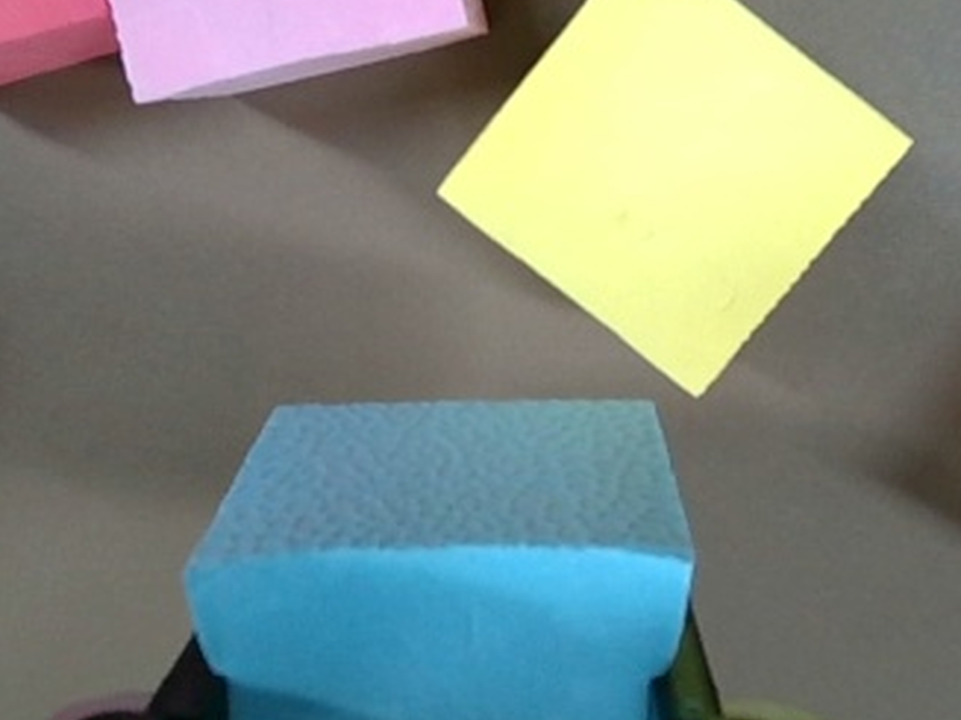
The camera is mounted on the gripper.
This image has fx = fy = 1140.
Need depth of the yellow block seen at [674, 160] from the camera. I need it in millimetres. 203mm, roughly.
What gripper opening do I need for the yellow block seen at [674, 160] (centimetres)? Looks like 6.0cm.
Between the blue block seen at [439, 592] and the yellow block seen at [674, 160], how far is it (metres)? Around 0.101m.
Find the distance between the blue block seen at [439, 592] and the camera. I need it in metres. About 0.126m.
